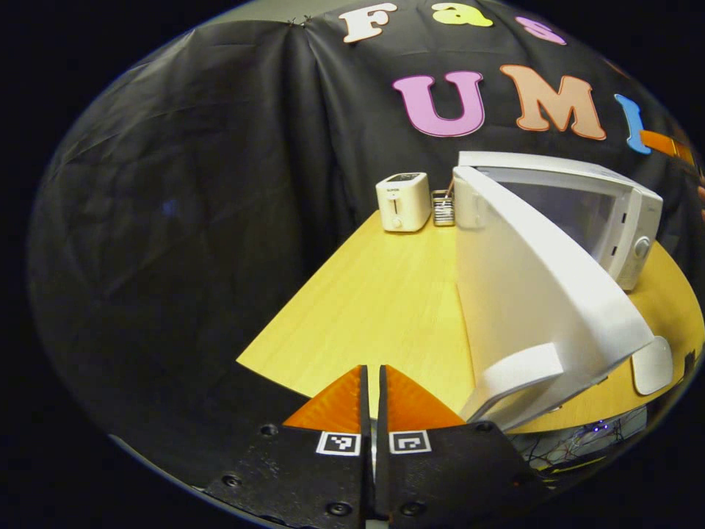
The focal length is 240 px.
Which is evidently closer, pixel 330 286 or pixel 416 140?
pixel 330 286

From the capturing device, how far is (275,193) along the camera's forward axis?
0.63 meters

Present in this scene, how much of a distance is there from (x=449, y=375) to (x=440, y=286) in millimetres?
215

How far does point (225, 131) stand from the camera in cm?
46.1

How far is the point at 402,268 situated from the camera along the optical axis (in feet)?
1.74

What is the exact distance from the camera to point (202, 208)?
476 mm

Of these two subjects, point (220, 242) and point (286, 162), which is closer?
point (220, 242)

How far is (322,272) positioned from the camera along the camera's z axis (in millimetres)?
608

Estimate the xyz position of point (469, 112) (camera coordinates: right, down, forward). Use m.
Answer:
(0.351, -0.552, 0.524)

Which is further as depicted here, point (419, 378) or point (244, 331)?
point (244, 331)

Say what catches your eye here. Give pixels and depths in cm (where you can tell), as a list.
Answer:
- table (372, 308): 43.8 cm
- open microwave door (533, 294)
- handle (515, 371)

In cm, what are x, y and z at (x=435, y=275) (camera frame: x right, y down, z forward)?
(17.5, 2.7, 47.2)

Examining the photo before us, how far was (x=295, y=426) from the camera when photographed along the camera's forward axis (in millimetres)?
71

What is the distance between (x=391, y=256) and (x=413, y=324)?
249 mm

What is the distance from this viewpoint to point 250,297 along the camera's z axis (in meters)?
0.62

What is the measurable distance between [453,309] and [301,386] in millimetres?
297

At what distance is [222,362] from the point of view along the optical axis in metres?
0.56
